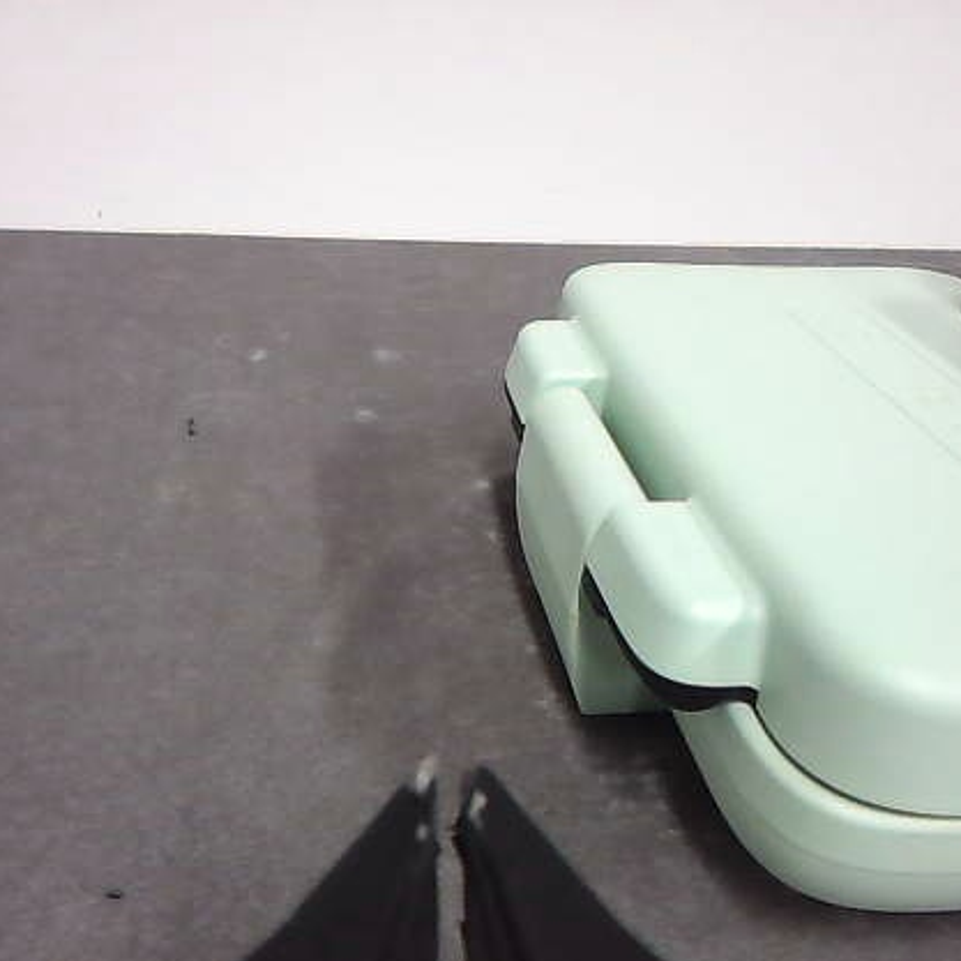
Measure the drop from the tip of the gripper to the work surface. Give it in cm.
11.7
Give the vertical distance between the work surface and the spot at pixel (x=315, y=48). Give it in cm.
10.9
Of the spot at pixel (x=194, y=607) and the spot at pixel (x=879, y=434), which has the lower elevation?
spot at pixel (x=194, y=607)
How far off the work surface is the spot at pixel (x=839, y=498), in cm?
8.8
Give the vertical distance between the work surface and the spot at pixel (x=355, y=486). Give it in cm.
0.0
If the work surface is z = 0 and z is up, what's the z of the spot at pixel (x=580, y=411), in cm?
7.2
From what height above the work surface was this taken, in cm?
20.9
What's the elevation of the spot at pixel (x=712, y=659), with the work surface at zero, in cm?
6.8
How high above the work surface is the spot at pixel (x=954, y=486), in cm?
8.9
